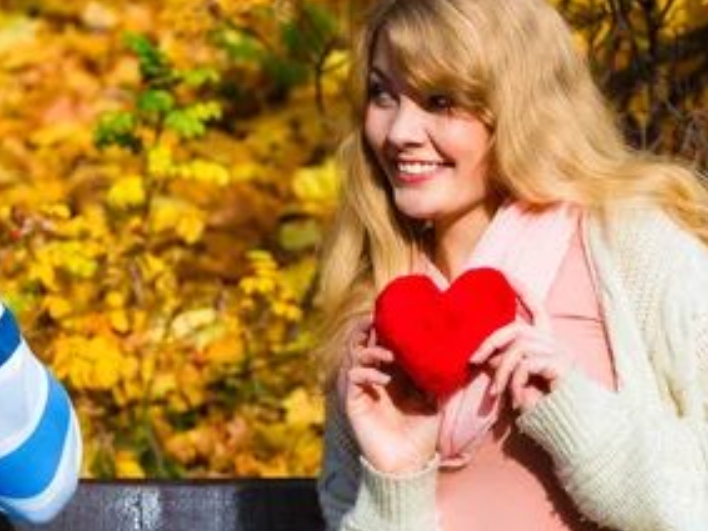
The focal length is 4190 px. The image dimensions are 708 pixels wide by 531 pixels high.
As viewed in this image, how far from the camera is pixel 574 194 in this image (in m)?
5.86

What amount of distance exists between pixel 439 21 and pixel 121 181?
14.8 feet

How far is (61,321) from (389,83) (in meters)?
4.02

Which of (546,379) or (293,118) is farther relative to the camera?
(293,118)

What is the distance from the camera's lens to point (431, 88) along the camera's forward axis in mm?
5841

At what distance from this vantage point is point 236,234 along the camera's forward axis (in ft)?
38.5

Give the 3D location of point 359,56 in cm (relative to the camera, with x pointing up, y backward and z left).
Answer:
(31, -613, -1)

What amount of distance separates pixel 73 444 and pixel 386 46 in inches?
29.0

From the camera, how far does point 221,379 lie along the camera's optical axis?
1047 cm

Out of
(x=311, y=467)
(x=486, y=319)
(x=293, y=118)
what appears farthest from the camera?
(x=293, y=118)

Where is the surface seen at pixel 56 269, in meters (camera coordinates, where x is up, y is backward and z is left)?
(-0.01, -10.04, 0.71)

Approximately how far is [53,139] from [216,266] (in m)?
0.95

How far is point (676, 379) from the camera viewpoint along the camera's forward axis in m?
5.68

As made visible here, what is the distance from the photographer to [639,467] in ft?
17.7

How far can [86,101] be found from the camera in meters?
12.9

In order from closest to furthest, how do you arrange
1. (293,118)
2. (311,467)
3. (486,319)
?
(486,319)
(311,467)
(293,118)

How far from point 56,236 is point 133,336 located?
402 millimetres

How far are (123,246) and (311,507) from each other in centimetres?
372

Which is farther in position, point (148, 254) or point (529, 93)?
point (148, 254)

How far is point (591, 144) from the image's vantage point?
602cm

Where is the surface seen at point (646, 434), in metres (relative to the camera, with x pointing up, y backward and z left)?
(-0.22, -5.43, -0.38)

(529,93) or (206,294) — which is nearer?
(529,93)

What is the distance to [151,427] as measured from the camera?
1001 cm
